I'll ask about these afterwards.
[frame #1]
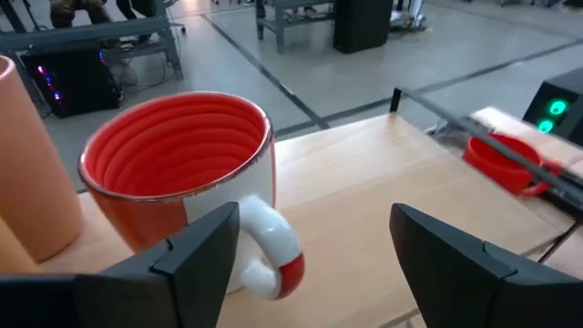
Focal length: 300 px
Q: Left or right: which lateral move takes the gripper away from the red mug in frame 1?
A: Right
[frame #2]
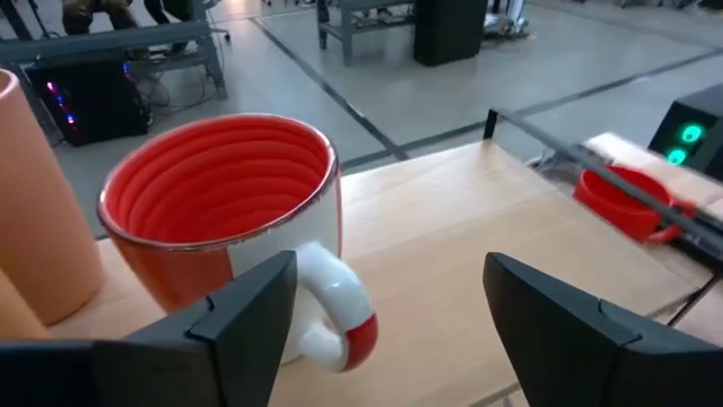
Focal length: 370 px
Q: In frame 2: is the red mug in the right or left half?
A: Left
